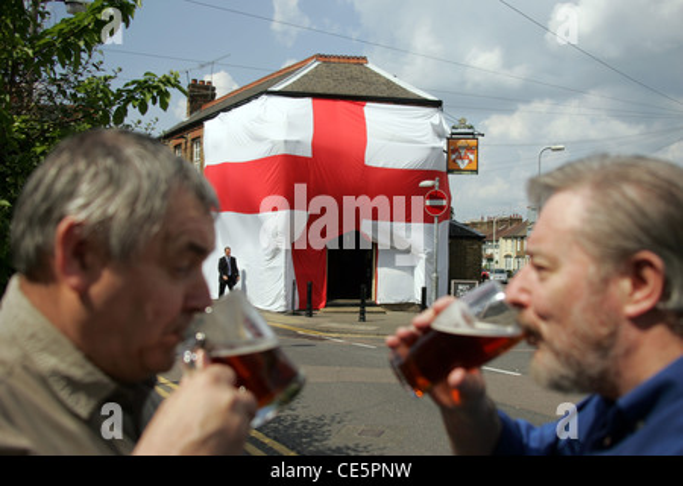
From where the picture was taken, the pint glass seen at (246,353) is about 81 centimeters away.
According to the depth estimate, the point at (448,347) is 84 centimeters from the camera.
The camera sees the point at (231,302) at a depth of 82 centimeters.
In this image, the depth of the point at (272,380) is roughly 82 centimeters.
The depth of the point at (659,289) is 82 centimeters.
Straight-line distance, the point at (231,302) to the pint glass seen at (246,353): 6 centimeters.
